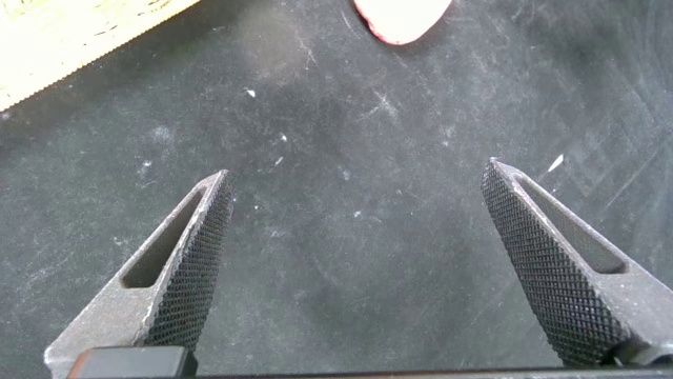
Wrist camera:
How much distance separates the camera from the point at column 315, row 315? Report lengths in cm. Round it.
22 centimeters

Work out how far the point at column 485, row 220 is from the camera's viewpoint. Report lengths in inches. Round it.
11 inches

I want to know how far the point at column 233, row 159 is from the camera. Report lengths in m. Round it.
0.22 meters

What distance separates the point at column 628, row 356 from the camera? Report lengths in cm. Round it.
7 centimeters

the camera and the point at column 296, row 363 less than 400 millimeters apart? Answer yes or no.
yes

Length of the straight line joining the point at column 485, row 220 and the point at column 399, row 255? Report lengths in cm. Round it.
8 centimeters

